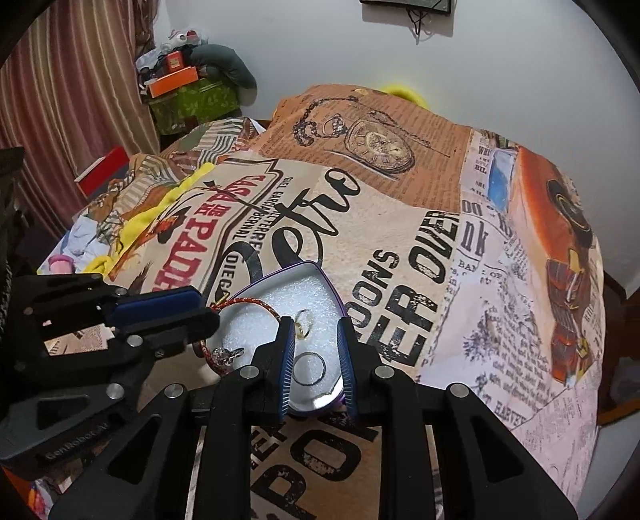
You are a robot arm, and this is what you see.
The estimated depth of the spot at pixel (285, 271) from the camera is 17.3cm.
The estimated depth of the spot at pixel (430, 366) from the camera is 15.2cm.
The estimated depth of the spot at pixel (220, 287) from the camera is 20.9cm.
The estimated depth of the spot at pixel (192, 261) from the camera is 22.0cm.
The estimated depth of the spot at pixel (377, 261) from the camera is 20.2cm.
